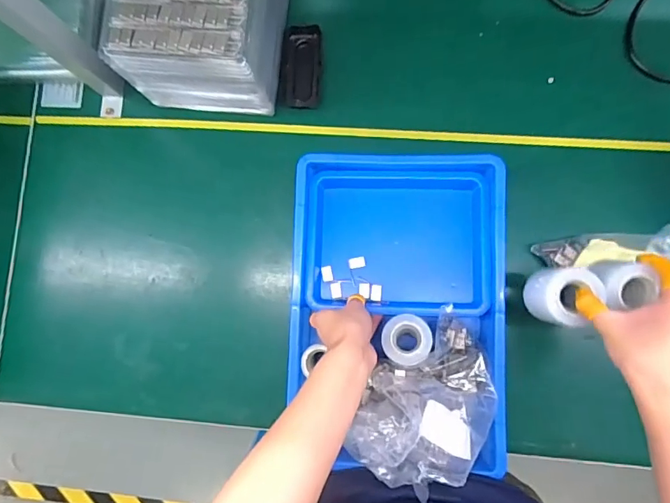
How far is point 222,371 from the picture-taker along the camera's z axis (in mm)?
602

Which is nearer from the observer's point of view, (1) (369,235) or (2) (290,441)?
(2) (290,441)

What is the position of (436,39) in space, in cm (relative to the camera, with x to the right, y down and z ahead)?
(13.8, -28.9, 63.3)

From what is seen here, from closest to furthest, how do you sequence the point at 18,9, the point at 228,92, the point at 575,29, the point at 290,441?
1. the point at 290,441
2. the point at 18,9
3. the point at 228,92
4. the point at 575,29

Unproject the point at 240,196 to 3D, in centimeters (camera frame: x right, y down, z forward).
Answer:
(-13.3, -7.7, 65.0)

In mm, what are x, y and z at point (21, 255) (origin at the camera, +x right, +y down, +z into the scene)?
(-440, 5, 649)

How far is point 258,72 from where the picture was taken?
1.736 ft

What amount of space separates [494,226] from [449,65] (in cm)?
24.7

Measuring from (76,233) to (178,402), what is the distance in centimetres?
27.4

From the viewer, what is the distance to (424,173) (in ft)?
1.897

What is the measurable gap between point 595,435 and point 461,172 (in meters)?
0.361

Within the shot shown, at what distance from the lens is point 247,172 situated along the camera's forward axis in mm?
652

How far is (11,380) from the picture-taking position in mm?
635

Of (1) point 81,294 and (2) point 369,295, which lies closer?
(2) point 369,295

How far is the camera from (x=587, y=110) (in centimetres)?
64.3

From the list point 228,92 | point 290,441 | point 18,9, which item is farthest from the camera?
point 228,92

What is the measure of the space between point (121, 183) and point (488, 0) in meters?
0.557

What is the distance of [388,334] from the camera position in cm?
52.7

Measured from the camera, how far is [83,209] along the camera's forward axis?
2.122 feet

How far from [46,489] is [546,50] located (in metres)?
1.715

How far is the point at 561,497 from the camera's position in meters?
1.510

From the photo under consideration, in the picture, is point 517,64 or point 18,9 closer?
point 18,9

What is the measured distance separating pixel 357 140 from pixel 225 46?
245 mm
